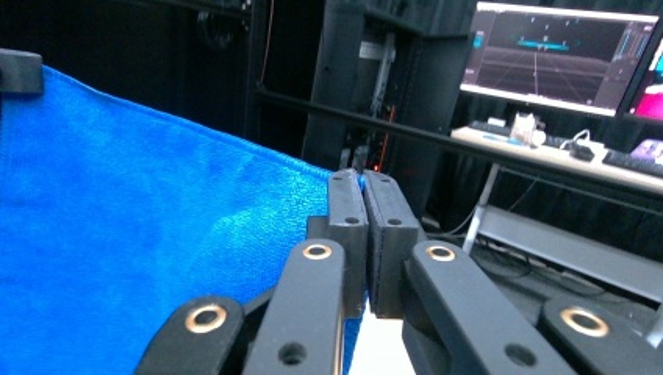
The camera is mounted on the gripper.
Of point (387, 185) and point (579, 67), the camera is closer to point (387, 185).
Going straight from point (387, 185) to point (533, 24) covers 1.6 metres.
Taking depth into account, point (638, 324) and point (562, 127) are 1.0 metres apart.
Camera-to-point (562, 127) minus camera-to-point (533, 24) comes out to 0.3 metres.
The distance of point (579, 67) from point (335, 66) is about 1.0 metres.
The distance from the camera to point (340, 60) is 1.5 metres.
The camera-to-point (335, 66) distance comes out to 1.6 metres.
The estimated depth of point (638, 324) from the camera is 1.5 metres.
